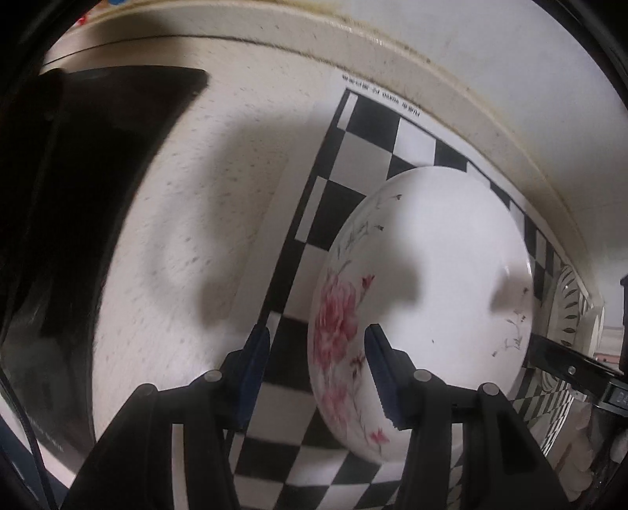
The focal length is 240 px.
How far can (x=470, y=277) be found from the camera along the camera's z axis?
0.156 meters

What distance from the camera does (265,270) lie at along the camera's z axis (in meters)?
0.138

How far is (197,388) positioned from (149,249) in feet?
0.327

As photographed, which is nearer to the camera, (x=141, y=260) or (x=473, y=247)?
(x=141, y=260)

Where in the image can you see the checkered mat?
[365,129]

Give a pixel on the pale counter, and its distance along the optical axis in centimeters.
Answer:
[204,204], 13.3 centimeters

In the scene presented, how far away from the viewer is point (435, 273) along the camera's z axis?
0.490ft

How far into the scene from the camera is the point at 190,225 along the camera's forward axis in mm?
131

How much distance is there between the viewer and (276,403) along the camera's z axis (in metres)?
0.133

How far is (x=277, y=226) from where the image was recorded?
141 mm

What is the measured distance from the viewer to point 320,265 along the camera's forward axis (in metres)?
0.145

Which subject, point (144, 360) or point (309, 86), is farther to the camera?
point (309, 86)

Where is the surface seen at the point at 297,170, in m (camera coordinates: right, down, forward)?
(-0.011, -0.063, 0.146)

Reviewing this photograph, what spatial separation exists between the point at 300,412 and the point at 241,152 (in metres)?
0.173

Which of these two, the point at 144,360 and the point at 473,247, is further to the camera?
the point at 473,247

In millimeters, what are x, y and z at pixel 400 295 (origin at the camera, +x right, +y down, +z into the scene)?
(53, 17, 143)

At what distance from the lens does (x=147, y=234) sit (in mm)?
124

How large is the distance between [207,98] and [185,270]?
0.129 m

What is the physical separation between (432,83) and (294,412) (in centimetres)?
27.6

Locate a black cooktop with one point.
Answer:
(79, 195)
